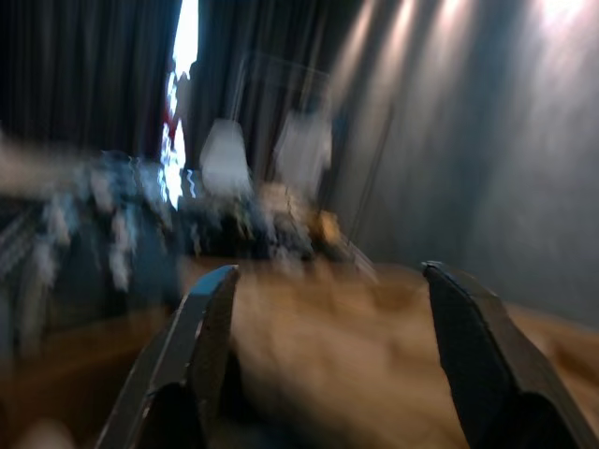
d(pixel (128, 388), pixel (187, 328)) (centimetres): 1.5
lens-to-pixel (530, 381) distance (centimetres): 6.7
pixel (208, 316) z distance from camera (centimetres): 8.2
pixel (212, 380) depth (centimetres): 8.4
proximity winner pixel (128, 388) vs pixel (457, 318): pixel (128, 388)
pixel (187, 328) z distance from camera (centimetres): 7.7
